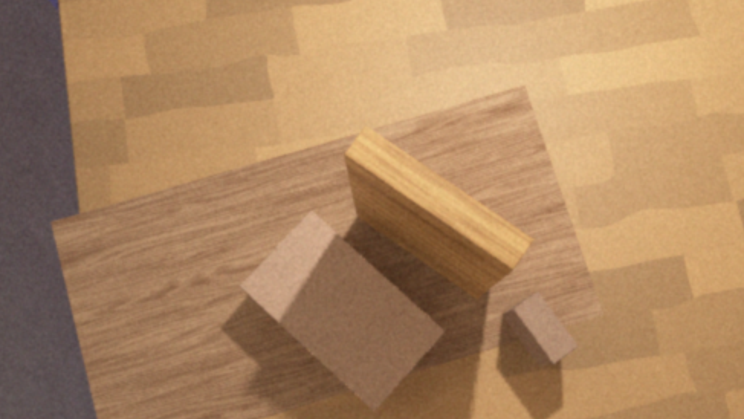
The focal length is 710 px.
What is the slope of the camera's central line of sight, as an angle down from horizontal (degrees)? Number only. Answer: 77
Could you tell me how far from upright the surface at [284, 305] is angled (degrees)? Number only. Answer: 90
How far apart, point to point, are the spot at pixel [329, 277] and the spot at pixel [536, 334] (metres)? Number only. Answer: 0.20
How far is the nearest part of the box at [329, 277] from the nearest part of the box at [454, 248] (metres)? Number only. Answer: 0.03
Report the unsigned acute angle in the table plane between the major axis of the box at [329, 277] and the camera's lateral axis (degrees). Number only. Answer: 42
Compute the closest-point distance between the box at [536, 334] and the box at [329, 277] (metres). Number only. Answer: 0.06
